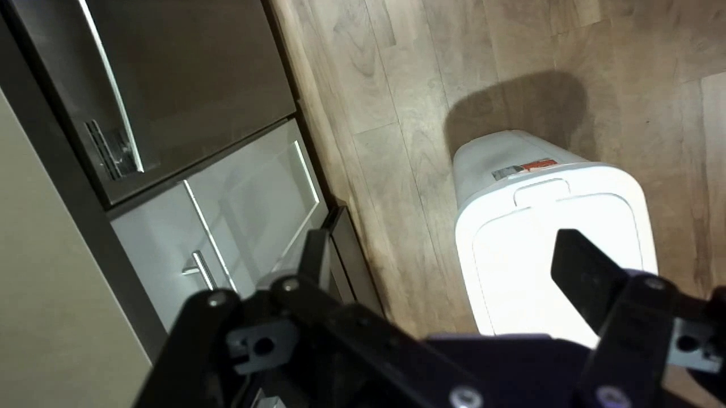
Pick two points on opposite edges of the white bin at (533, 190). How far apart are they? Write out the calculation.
Actual size ≈ 31.6 cm
Opposite edges: (456, 241), (651, 235)
Size in pixels = √((651 − 456)² + (241 − 235)²) = 195 px
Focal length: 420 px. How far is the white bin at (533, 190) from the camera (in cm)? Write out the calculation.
Depth = focal length × actual size / size in pixels = 420 × 31.6 / 195 = 68.1 cm
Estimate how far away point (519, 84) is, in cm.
117.3
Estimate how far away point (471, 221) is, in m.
0.718
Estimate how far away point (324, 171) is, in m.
1.332
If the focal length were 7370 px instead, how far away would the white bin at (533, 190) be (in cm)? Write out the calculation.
Depth = focal length × actual size / size in pixels = 7370 × 31.6 / 195 = 1194.3 cm
